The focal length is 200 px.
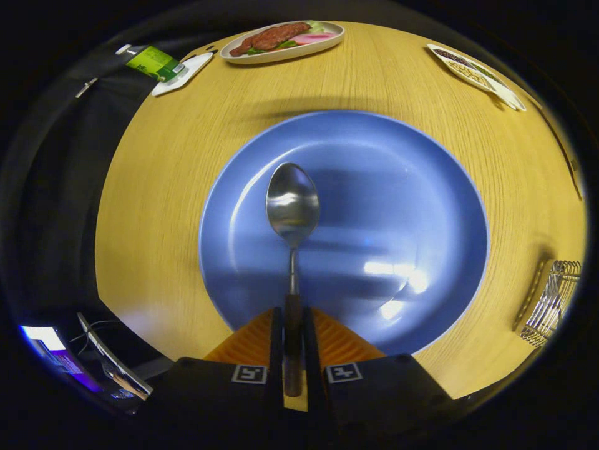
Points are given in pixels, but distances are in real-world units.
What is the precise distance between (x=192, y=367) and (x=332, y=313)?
10.2 centimetres

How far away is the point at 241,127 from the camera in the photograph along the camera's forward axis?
180mm

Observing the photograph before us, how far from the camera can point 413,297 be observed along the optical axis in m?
0.118

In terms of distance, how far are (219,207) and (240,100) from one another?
0.527 feet

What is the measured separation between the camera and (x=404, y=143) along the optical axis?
12.3cm

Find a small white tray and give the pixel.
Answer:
(175, 85)

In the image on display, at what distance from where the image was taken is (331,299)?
0.132 m

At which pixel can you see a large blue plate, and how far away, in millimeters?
(425, 206), 125 millimeters

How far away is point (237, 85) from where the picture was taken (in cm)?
19.8

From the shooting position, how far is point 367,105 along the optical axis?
15.2cm

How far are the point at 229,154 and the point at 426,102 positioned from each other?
0.685 feet

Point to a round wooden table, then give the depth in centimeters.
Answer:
(163, 188), 19.6 centimeters

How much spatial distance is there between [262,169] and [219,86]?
20.5cm

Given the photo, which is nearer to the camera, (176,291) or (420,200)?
(420,200)

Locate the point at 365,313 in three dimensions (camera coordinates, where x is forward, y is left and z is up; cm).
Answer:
(12.5, -4.6, -7.0)

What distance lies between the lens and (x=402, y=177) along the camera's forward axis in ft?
0.430

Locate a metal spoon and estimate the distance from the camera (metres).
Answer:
(292, 203), 0.137 metres

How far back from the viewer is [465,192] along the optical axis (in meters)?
0.104

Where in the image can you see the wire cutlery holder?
(553, 299)

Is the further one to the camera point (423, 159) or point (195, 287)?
point (195, 287)

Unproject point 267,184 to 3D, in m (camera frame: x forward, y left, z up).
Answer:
(0.149, 0.023, 0.035)

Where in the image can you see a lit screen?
(53, 350)

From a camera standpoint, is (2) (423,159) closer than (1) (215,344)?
Yes
